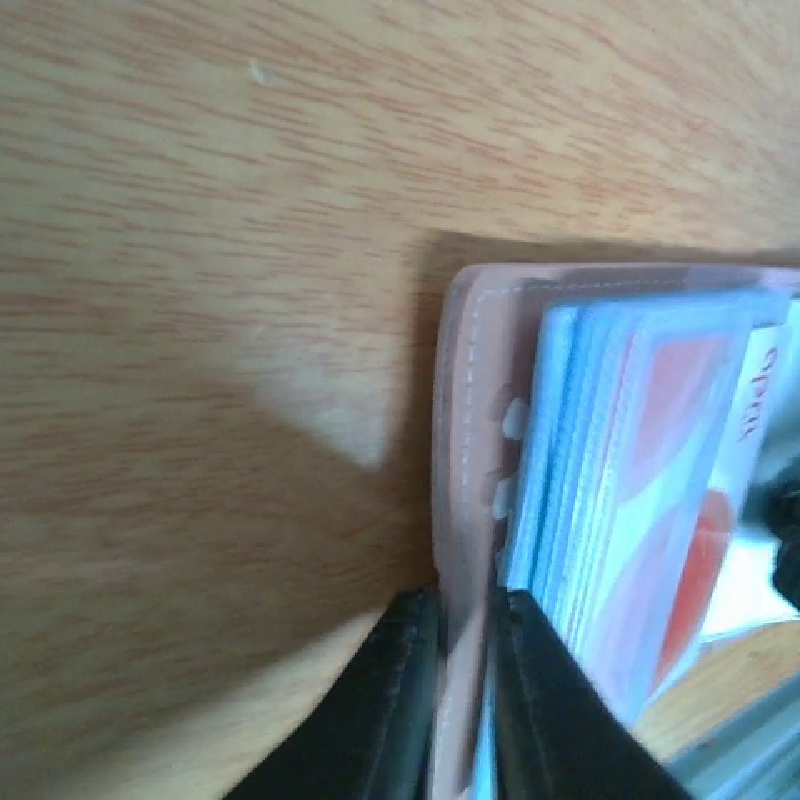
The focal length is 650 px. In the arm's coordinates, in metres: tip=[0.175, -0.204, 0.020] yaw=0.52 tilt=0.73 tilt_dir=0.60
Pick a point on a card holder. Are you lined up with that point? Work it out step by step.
Card holder: pixel (469, 434)
Spot straight below the gripper: (448, 613)
Error right in the picture ≈ 0.006 m
Error up in the picture ≈ 0.027 m
Picture right, in the arm's axes = (cos(yaw), sin(yaw)) = (cos(0.52), sin(0.52)) = (0.868, 0.497)
Picture up, in the arm's axes = (-sin(yaw), cos(yaw)) = (-0.497, 0.868)
Move = error right · picture right + error up · picture up = 0.006 · (0.868, 0.497) + 0.027 · (-0.497, 0.868) = (-0.008, 0.026) m
Target = tip + move = (0.175, -0.204) + (-0.008, 0.026) = (0.167, -0.178) m
Distance to move = √((-0.008)² + 0.026²) = 0.027 m
Lined up (within 0.02 m)? 0.027 ≥ 0.02, so no
